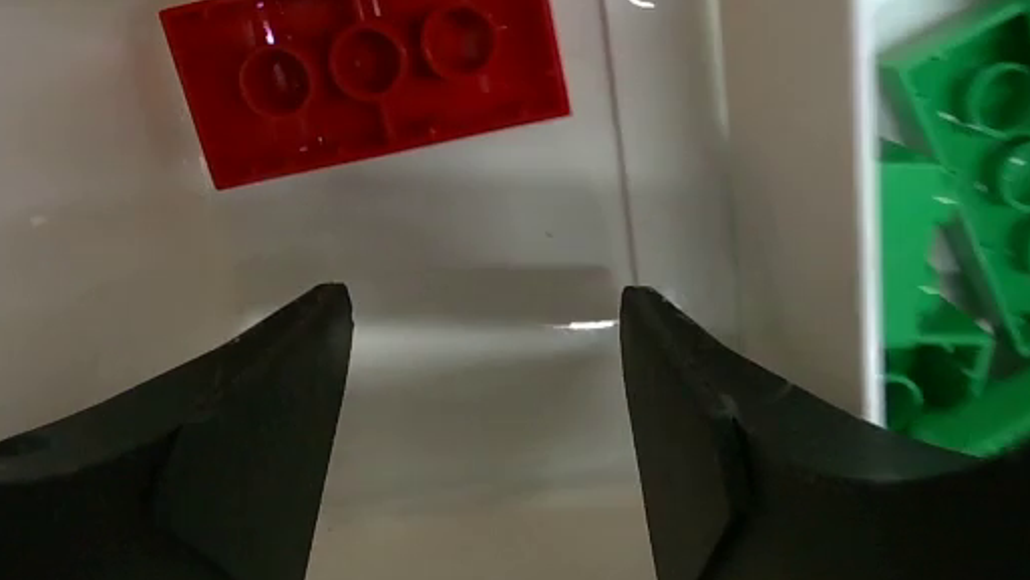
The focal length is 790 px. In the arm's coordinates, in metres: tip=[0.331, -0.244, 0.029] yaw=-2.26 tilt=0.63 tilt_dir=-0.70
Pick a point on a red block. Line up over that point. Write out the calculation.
Red block: at (415, 49)
Going straight down, the gripper lands at: (497, 273)
Offset right in the picture ~ -0.012 m
Offset up in the picture ~ 0.047 m
Picture right, in the arm's axes = (cos(yaw), sin(yaw)) = (cos(-2.26), sin(-2.26)) = (-0.636, -0.772)
Picture up, in the arm's axes = (-sin(yaw), cos(yaw)) = (0.772, -0.636)
Move = offset right * picture right + offset up * picture up = -0.012 * (-0.636, -0.772) + 0.047 * (0.772, -0.636) = (0.044, -0.021) m
Goal = tip + move = (0.331, -0.244) + (0.044, -0.021) = (0.375, -0.265) m
Distance to move = sqrt(0.044**2 + (-0.021)**2) = 0.049 m
Lined up already (within 0.02 m)? 0.049 >= 0.02, so no
